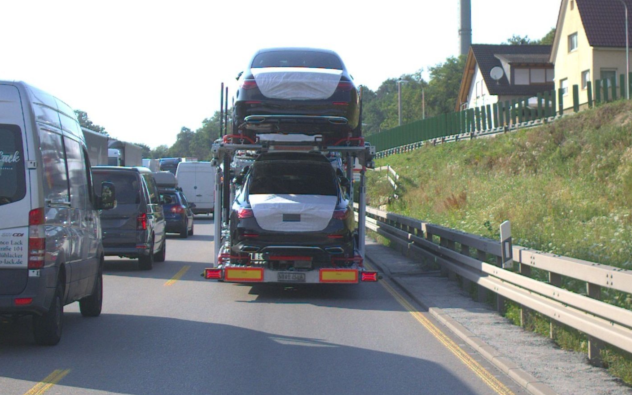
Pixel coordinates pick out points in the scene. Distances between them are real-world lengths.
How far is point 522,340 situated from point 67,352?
4.70 meters

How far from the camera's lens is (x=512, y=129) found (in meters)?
75.6

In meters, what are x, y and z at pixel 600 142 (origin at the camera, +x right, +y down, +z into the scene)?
(10.65, -2.04, 57.67)

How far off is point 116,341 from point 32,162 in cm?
274

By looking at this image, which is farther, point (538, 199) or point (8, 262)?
point (538, 199)

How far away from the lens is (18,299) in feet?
45.7

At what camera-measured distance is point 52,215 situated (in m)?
14.2

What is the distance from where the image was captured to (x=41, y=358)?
1439 cm

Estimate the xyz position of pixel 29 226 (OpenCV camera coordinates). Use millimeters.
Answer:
(-2616, 258, 14024)

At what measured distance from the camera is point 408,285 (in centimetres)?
2586

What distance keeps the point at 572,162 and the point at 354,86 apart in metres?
36.5

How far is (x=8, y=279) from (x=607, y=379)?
5424mm

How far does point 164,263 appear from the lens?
29.2 metres

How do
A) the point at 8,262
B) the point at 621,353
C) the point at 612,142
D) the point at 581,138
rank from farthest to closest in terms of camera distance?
the point at 581,138 > the point at 612,142 > the point at 8,262 > the point at 621,353

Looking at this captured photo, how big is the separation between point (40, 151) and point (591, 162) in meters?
43.7

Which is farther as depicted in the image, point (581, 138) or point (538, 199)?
point (581, 138)

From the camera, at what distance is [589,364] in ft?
46.2

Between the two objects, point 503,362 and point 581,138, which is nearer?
point 503,362

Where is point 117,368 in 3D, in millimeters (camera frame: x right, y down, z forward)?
(-1776, 1520, 13737)

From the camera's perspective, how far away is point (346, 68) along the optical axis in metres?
22.2

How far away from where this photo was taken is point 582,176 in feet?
163

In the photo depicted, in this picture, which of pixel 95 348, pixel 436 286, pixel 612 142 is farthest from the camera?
pixel 612 142

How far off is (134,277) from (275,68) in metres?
6.37
